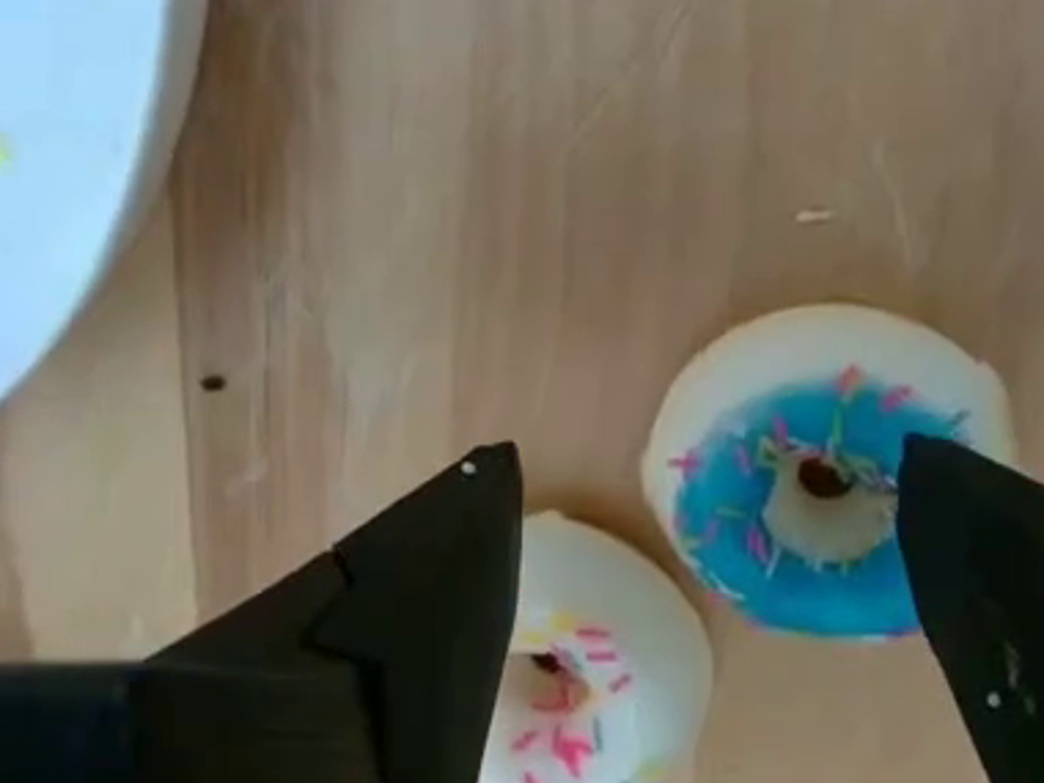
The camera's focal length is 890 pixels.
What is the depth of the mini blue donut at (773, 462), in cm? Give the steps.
Physical size: about 4.7 cm
Edges: (741, 608), (897, 320)
Size in the image = sqrt((897 - 741)^2 + (608 - 320)^2) = 328 px
Depth = focal length * physical size / size in the image = 890 * 4.7 / 328 = 12.8 cm
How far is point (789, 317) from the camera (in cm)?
13.1
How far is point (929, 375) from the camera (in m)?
0.12
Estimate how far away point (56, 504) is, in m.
0.18
